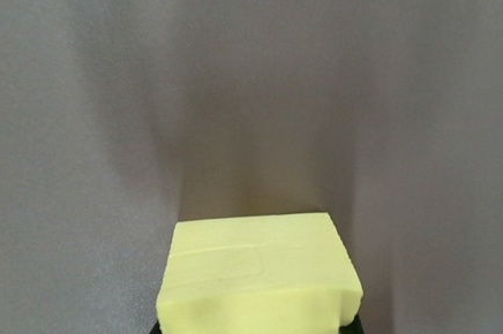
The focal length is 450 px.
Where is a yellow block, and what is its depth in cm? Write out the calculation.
Pixel: (260, 290)
Edge pixels: (160, 324), (345, 324)
Size in pixels = 345 - 160 = 185 px
True size ≈ 5.4 cm
Depth = focal length · true size / size in pixels = 450 · 5.4 / 185 = 13.1 cm
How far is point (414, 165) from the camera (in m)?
0.18
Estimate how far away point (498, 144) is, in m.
0.19
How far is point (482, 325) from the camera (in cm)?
21.5
